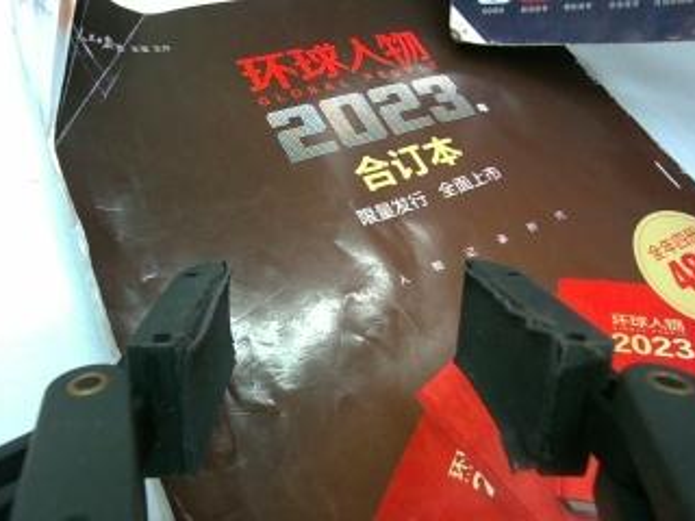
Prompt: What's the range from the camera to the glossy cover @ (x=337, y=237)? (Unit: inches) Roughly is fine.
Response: The distance from the camera to the glossy cover @ (x=337, y=237) is 6 in.

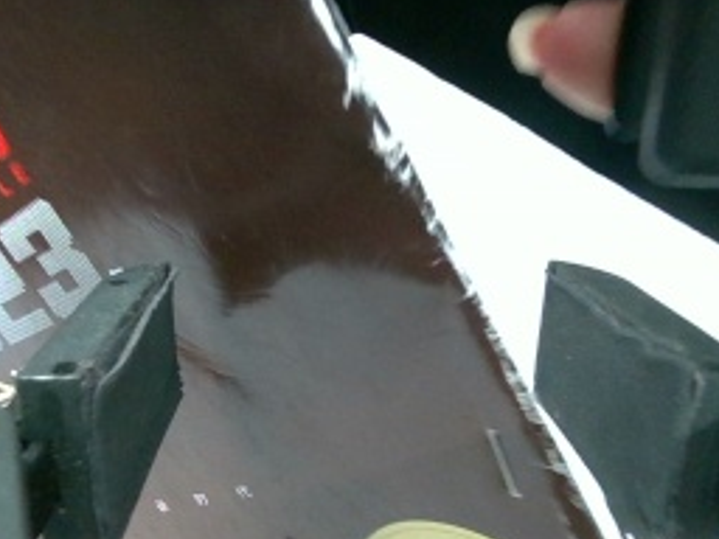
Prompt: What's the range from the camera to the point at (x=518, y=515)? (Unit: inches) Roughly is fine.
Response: The distance from the camera to the point at (x=518, y=515) is 3 in.

